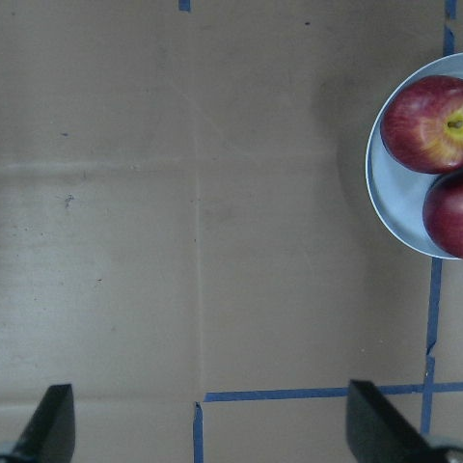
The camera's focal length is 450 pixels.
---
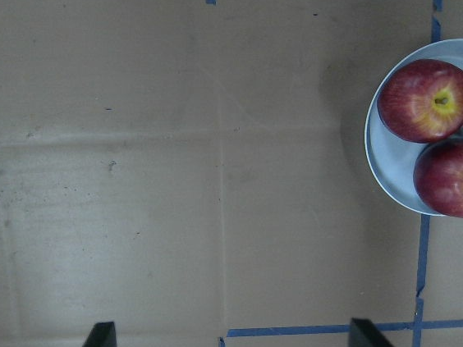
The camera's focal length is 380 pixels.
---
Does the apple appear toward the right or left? right
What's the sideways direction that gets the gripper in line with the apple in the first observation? right
